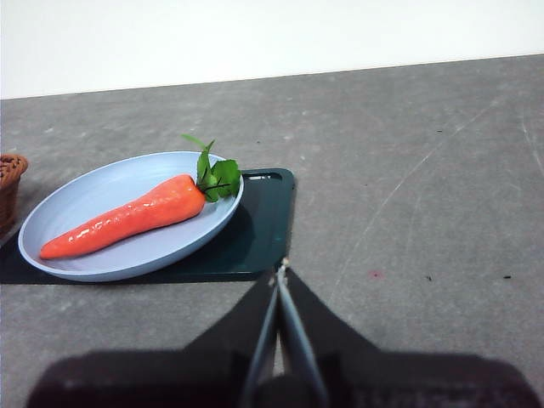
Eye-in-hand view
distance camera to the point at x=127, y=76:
78.2 centimeters
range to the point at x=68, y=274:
28.2 centimeters
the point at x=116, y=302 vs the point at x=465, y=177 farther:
The point at x=465, y=177
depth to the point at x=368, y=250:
30.9 centimeters
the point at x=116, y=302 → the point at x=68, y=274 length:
4.0 centimeters
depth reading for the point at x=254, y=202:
37.9 centimeters
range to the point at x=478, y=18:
64.2 centimeters
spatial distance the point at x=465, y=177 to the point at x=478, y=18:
41.8 centimeters
